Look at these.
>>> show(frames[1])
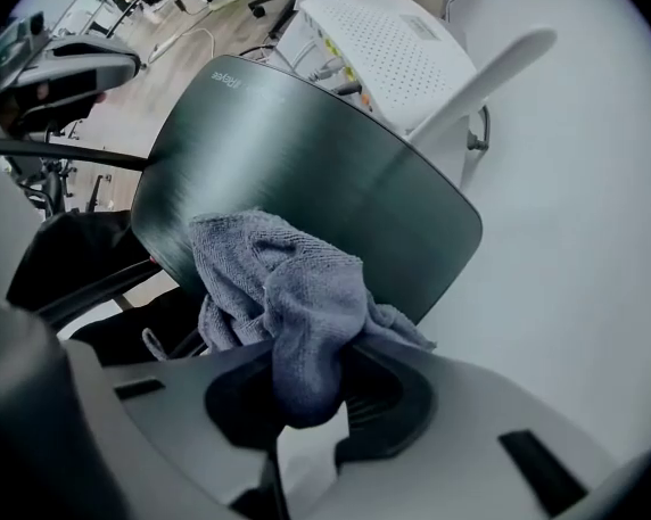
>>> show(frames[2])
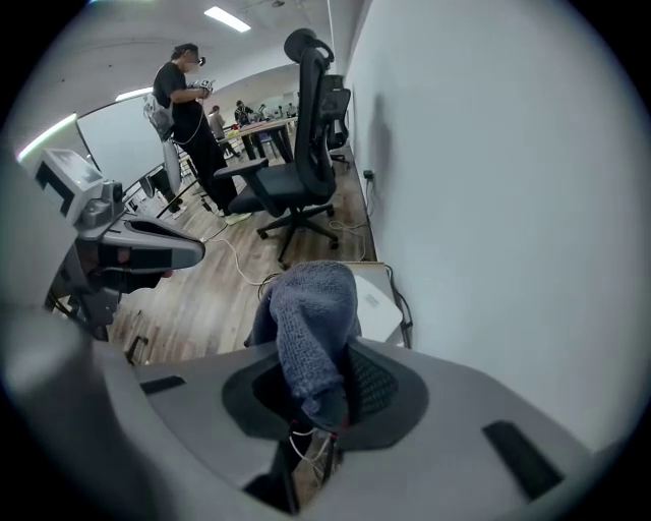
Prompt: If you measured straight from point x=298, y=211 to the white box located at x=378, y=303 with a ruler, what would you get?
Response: 0.867 metres

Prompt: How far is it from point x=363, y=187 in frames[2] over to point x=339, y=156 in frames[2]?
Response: 1.290 metres

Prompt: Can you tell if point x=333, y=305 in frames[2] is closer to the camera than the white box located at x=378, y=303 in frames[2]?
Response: yes

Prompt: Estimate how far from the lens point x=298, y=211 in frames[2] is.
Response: 1.029 metres

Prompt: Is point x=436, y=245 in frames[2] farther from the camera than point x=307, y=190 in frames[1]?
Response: yes

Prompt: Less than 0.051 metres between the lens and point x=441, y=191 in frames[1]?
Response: no

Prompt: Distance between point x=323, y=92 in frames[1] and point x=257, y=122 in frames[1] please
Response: 0.044 metres

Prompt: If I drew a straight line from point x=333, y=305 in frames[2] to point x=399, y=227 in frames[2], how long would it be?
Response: 0.504 metres

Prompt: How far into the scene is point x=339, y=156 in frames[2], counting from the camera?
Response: 2.129 metres

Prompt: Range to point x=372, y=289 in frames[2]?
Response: 0.397 metres

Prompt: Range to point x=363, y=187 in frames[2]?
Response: 1.291 metres

